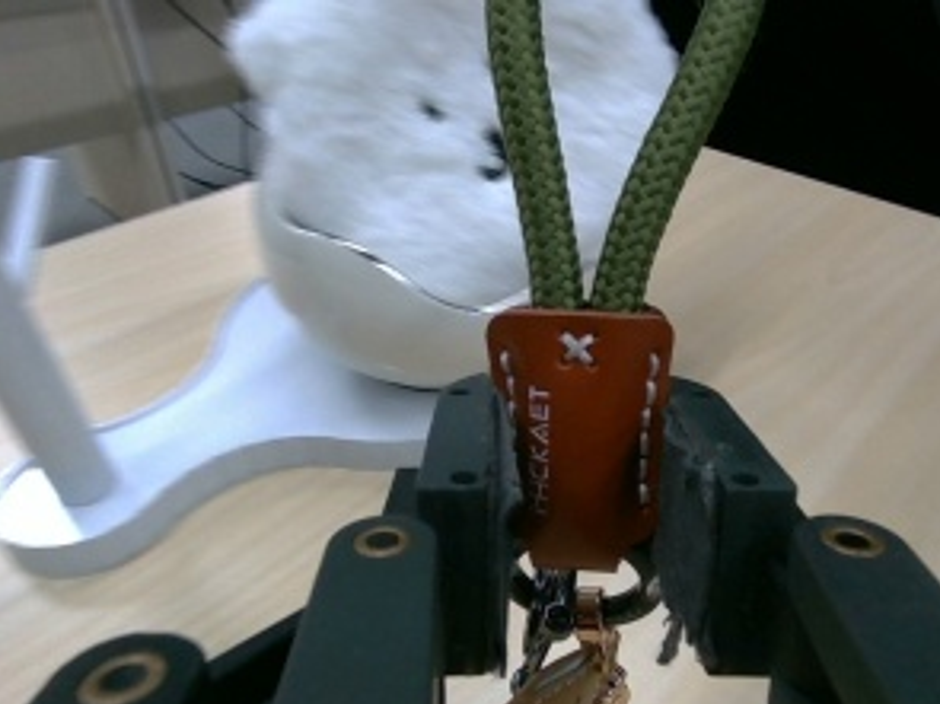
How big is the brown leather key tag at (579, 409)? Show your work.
Real span ≈ 3.5 cm
Opposite edges: (579, 313), (579, 568)
Apparent span = 568 - 313 = 255 px
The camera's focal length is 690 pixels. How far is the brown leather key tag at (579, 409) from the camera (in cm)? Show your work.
Depth = focal length * real span / apparent span = 690 * 3.5 / 255 = 9.5 cm
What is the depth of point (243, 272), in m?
0.379
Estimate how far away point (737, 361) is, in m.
0.320
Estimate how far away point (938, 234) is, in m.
0.420
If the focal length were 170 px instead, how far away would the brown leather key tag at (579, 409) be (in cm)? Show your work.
Depth = focal length * real span / apparent span = 170 * 3.5 / 255 = 2.3 cm
